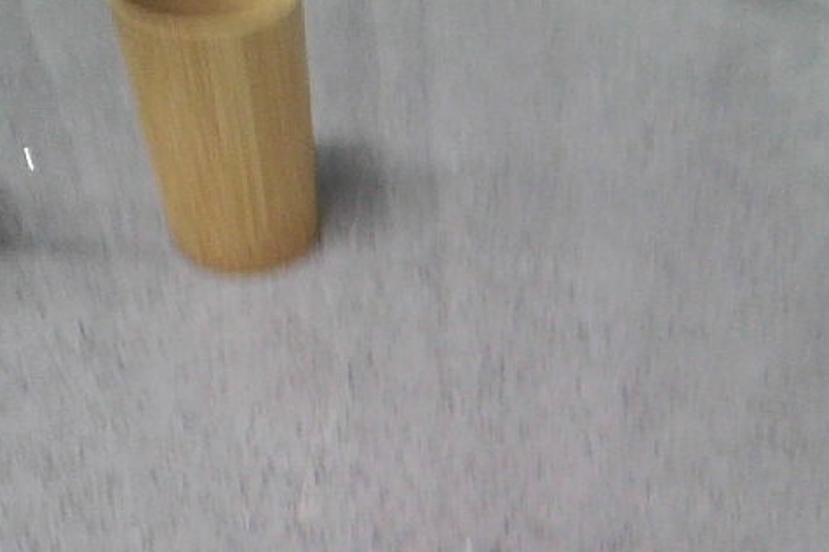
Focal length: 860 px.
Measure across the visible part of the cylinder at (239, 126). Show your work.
True size ≈ 7.6 cm
Edges: (144, 135), (311, 121)
Size in pixels = √((311 - 144)² + (135 - 121)²) = 168 px
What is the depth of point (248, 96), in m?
0.360
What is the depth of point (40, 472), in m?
0.359
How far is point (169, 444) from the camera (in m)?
0.371
